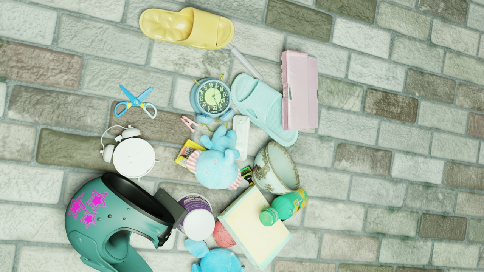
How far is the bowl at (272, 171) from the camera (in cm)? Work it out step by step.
Endpoints: (275, 141), (275, 194)
Actual span ≈ 15.4 cm
Span in pixels = 194 - 141 = 53 px
Focal length ≈ 350 px
Depth = focal length · actual span / span in pixels = 350 · 15.4 / 53 = 101.7 cm
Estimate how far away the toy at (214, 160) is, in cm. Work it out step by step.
Endpoints: (221, 125), (221, 189)
Actual span ≈ 17.6 cm
Span in pixels = 189 - 125 = 64 px
Depth = focal length · actual span / span in pixels = 350 · 17.6 / 64 = 96.3 cm
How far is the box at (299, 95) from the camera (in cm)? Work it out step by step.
Endpoints: (298, 51), (300, 130)
Actual span ≈ 23.8 cm
Span in pixels = √((300 - 298)² + (130 - 51)²) = 79 px
Depth = focal length · actual span / span in pixels = 350 · 23.8 / 79 = 105.4 cm
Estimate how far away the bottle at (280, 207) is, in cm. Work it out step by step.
Endpoints: (260, 222), (306, 191)
Actual span ≈ 15.6 cm
Span in pixels = √((306 - 260)² + (222 - 191)²) = 55 px
Depth = focal length · actual span / span in pixels = 350 · 15.6 / 55 = 99.3 cm
